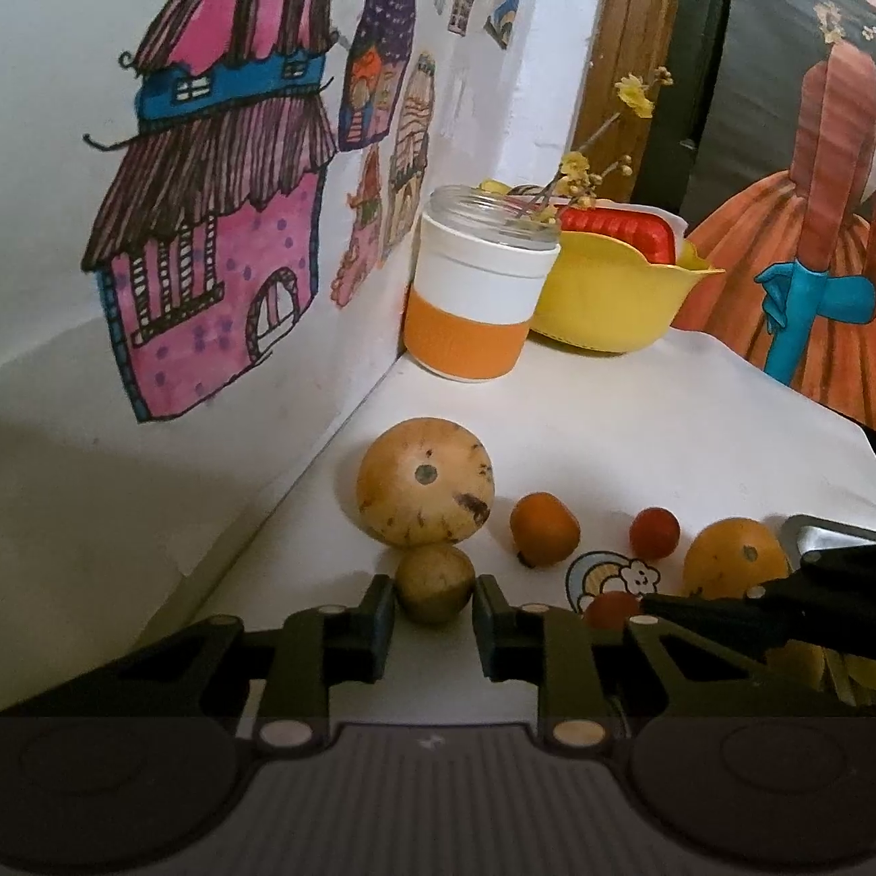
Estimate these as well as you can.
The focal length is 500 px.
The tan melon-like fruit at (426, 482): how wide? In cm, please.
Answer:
4.9 centimetres
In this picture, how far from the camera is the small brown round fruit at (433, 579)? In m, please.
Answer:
0.155 metres
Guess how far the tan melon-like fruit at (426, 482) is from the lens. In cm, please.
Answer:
16.9 centimetres
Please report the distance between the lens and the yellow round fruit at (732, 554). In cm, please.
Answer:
17.1 centimetres
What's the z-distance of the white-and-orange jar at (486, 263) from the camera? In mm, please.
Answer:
248 millimetres
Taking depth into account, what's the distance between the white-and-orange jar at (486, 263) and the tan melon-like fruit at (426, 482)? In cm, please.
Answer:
14.1 centimetres
